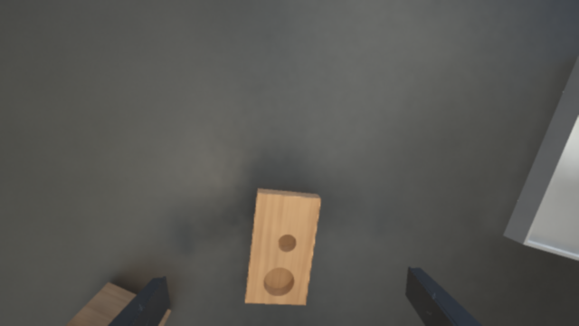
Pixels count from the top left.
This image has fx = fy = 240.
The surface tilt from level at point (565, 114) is 90 deg.
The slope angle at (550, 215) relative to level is 0 deg.
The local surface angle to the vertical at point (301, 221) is 90 deg.
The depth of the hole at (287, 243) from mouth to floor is 0.8 centimetres.
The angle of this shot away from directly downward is 10 deg.
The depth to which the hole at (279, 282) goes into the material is 0.7 centimetres.
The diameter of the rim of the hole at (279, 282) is 1.8 centimetres.
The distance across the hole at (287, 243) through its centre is 1.1 centimetres.
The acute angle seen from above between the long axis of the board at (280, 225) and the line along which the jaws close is 81 deg.
